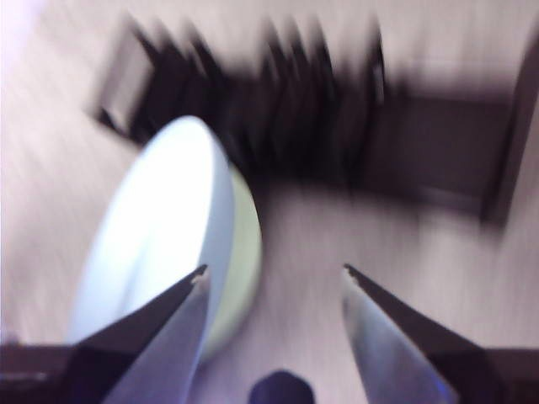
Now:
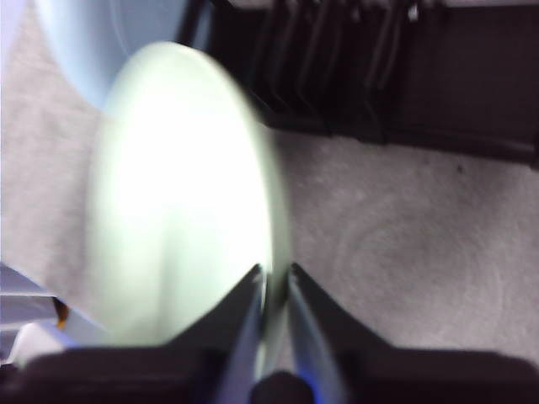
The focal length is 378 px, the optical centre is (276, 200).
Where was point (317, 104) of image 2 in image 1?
[293, 163]
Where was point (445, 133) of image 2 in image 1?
[402, 195]
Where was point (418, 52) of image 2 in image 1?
[381, 125]
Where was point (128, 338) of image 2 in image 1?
hidden
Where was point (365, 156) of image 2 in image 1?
[334, 211]
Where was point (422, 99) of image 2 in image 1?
[384, 164]
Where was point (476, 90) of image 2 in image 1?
[429, 160]
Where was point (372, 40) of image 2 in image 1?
[343, 111]
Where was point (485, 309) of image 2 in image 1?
hidden
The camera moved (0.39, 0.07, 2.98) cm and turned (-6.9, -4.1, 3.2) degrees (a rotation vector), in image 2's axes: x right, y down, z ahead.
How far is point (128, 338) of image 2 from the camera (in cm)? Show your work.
Same point in image 1: hidden, so can't triangulate
Estimated depth ≈ 23.0 cm
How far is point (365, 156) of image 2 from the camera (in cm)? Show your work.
Same point in image 1: (334, 211)
Lens distortion: small
Without the rotation = (334, 211) rotated by (6.9, 4.1, -3.2) degrees = (362, 161)
Shift in y = 161 - 156 = 5 px, too small to triangulate
Estimated depth ≈ 32.5 cm
